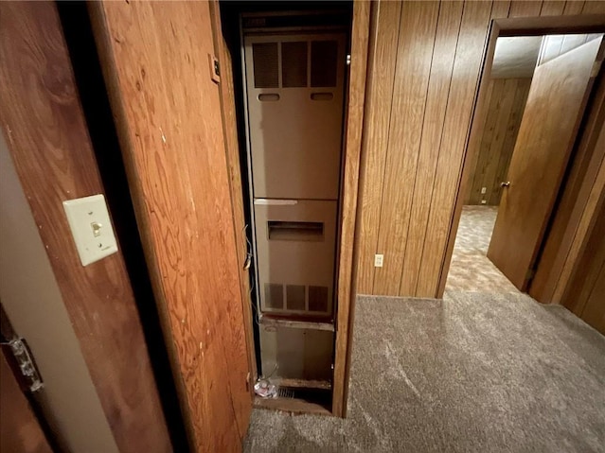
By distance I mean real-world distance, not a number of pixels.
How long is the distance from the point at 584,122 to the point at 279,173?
2322 millimetres

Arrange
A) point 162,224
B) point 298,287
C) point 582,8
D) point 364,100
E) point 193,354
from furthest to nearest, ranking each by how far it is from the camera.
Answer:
point 582,8 → point 298,287 → point 364,100 → point 193,354 → point 162,224

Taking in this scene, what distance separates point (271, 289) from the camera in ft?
4.04

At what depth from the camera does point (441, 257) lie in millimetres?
2049

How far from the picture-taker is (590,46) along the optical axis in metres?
1.68

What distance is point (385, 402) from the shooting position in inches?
52.3

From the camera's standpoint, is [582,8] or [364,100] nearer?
[364,100]

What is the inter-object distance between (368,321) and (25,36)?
6.98ft

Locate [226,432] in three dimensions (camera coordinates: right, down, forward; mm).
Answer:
(-286, 777, 898)

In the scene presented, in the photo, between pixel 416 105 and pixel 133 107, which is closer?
pixel 133 107

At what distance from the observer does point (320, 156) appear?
3.32ft

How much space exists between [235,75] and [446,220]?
1833 mm

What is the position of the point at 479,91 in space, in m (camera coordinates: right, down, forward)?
(1.21, -0.93, 1.64)

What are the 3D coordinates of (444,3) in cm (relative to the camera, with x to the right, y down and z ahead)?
(91, -143, 153)

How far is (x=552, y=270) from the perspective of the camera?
79.0 inches

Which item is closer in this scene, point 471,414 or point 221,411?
point 221,411

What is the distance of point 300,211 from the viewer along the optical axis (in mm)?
1079

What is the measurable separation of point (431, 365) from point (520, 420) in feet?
1.44

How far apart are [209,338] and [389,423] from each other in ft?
3.61

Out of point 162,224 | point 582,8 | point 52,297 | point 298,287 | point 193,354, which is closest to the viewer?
point 52,297

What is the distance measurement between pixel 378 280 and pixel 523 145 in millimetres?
1932

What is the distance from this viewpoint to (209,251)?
740 millimetres

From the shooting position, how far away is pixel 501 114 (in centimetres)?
471
